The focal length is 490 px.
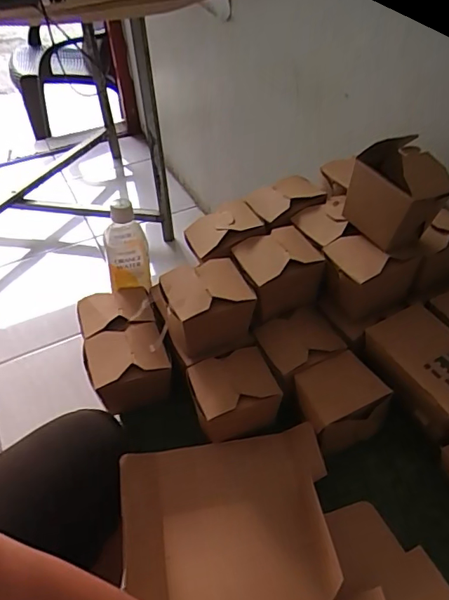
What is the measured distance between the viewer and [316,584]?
1.674ft

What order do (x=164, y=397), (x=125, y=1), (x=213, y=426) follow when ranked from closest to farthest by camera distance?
(x=213, y=426) → (x=164, y=397) → (x=125, y=1)

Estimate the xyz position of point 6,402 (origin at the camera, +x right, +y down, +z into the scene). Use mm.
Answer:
(-557, 262, 1263)

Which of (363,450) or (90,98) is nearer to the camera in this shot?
(363,450)

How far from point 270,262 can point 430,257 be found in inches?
8.23

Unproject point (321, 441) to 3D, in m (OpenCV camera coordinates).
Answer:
(0.115, 0.166, 0.576)

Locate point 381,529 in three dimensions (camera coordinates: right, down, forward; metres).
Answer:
(0.176, 0.258, 0.546)

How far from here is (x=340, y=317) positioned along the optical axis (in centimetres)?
64.8

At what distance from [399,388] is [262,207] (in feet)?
1.031

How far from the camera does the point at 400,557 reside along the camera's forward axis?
53.0cm

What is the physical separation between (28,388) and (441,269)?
1.054 metres

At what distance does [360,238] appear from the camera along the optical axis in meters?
0.632

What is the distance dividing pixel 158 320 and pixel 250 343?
0.128 m

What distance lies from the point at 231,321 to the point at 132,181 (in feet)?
5.643

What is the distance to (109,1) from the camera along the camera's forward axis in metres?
1.013

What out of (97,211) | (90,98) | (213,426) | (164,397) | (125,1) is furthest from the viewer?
(90,98)

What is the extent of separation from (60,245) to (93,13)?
85.9 cm

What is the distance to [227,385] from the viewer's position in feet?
1.929

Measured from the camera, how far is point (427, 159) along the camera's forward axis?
590mm

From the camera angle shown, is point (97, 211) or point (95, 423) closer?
point (95, 423)

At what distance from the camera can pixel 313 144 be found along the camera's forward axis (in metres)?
1.664

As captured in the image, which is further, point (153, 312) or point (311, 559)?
point (153, 312)

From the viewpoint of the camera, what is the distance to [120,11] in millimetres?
1015
